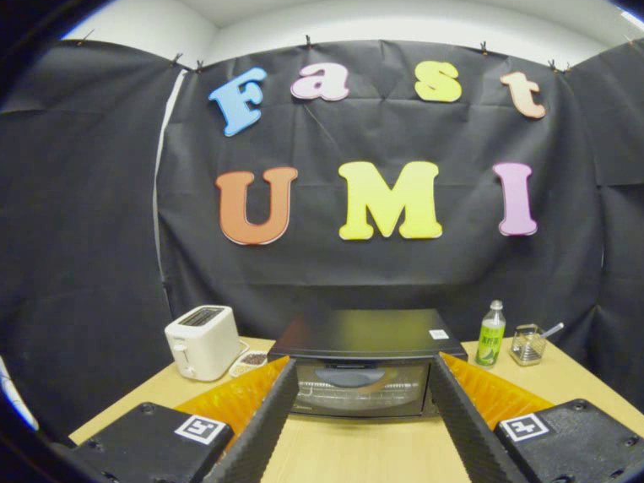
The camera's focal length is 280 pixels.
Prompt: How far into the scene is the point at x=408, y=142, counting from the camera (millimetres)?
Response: 897

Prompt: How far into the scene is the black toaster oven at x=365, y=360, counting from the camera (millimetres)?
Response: 370

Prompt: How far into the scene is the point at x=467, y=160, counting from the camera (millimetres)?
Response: 846

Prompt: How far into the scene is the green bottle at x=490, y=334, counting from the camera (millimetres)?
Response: 511

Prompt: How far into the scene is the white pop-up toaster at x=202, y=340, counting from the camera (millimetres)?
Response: 540

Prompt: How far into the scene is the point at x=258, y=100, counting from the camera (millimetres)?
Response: 990

